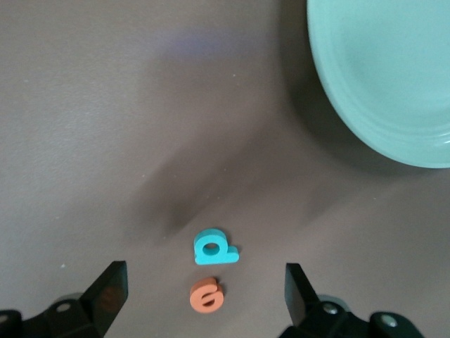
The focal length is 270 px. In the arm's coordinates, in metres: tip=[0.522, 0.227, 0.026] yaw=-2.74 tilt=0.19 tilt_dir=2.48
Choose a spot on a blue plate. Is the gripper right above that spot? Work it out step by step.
Blue plate: pixel (382, 51)
Where the gripper would land: (207, 244)
Error right in the image ≈ 0.111 m
Error up in the image ≈ 0.126 m
Image right, in the arm's axes = (cos(yaw), sin(yaw)) = (cos(-2.74), sin(-2.74)) = (-0.920, -0.391)
Image up, in the arm's axes = (-sin(yaw), cos(yaw)) = (0.391, -0.920)
Move = error right × image right + error up × image up = 0.111 × (-0.920, -0.391) + 0.126 × (0.391, -0.920) = (-0.053, -0.159) m
Goal = tip + move = (0.522, 0.227) + (-0.053, -0.159) = (0.469, 0.068) m
Length of the move = √((-0.053)² + (-0.159)²) = 0.168 m
Lined up (within 0.02 m)? 0.168 ≥ 0.02, so no
